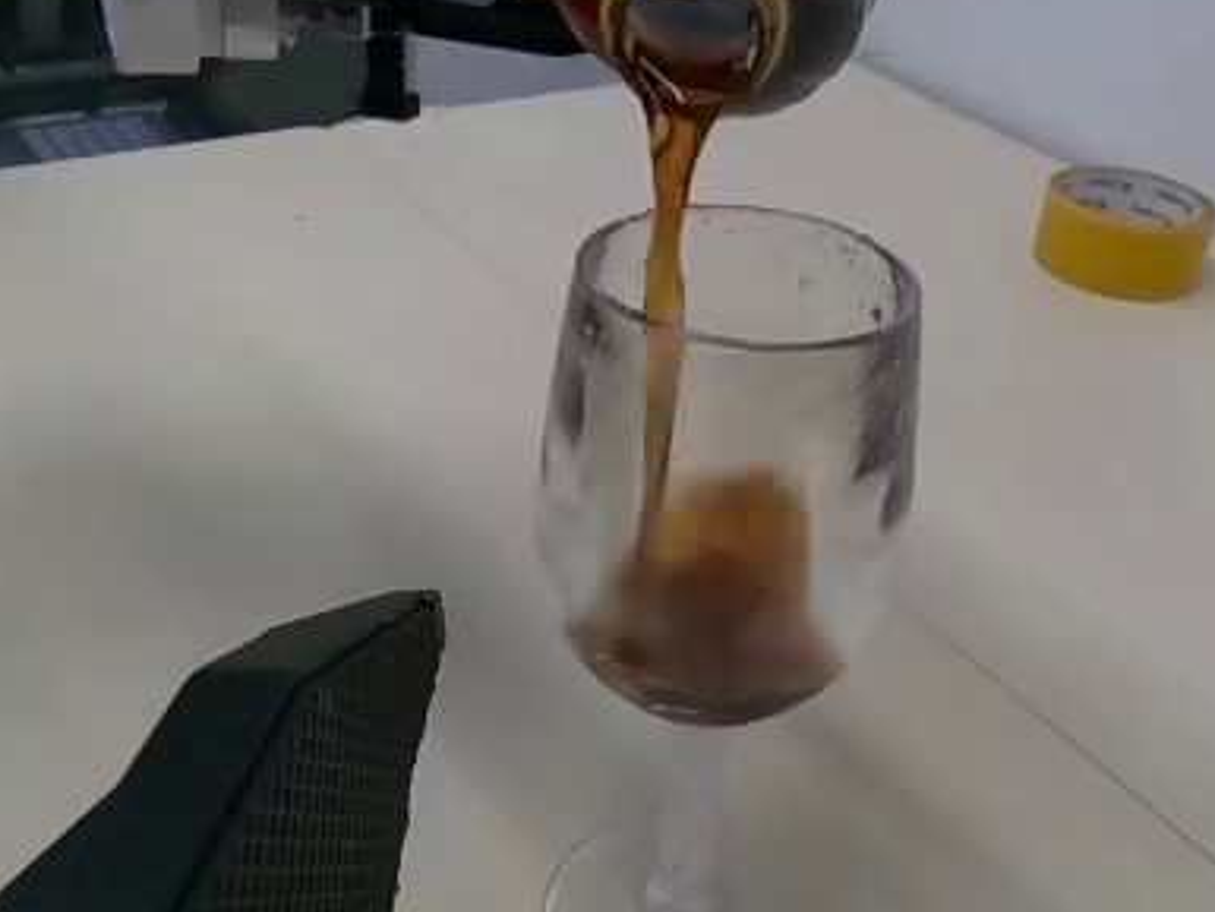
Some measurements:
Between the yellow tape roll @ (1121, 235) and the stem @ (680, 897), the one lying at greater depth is the yellow tape roll.
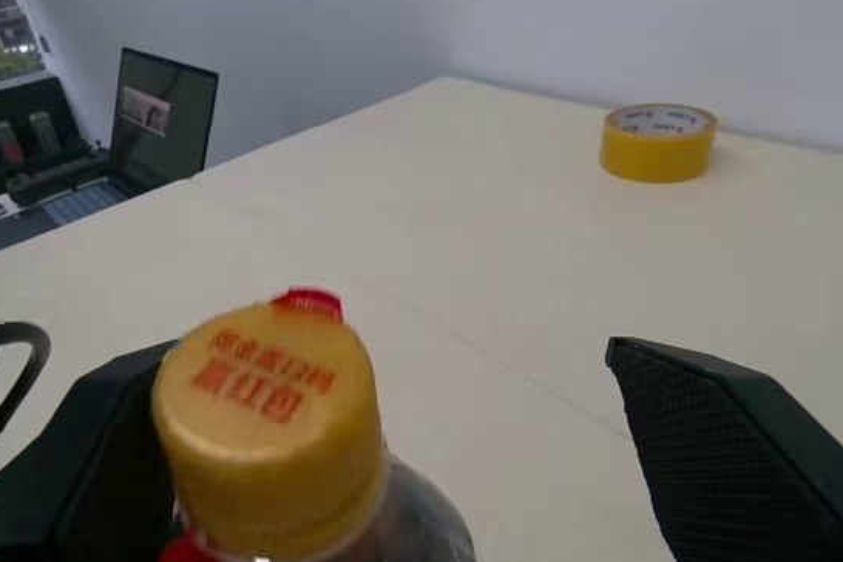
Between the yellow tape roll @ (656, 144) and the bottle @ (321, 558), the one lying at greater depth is the yellow tape roll.
